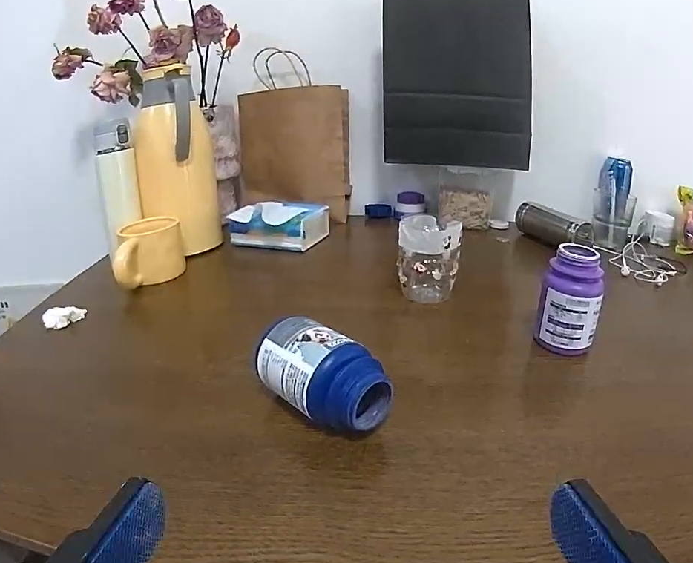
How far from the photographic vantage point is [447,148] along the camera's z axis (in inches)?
28.83

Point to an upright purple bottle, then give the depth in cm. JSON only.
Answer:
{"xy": [569, 301], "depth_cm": 38.7}

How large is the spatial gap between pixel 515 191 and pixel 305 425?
72.9 cm

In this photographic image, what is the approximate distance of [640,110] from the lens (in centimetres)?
77.3

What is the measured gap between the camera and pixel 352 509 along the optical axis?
236 mm

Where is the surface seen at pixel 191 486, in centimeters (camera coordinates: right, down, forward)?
(-9.8, 12.4, 25.0)

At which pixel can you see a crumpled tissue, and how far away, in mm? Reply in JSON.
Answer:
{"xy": [62, 316], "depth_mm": 469}

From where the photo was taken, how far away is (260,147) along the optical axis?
2.712 feet

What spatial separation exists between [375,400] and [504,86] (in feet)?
2.008

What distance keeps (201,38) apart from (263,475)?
67.8cm

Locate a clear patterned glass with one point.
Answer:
(429, 260)

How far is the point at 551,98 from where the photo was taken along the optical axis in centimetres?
79.1

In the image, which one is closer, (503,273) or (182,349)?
(182,349)

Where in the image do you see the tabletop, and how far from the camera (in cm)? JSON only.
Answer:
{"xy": [508, 470], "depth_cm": 25.9}

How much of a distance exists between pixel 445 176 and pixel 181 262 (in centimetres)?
48.2

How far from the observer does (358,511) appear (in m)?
0.235

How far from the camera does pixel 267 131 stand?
0.814 meters

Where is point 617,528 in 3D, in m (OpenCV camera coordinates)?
(0.055, 0.048, 0.070)

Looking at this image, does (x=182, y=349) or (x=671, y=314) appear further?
(x=671, y=314)

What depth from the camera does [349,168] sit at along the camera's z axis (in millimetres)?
864

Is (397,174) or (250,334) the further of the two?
(397,174)

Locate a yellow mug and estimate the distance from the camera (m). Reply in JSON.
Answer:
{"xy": [148, 250], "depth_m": 0.557}
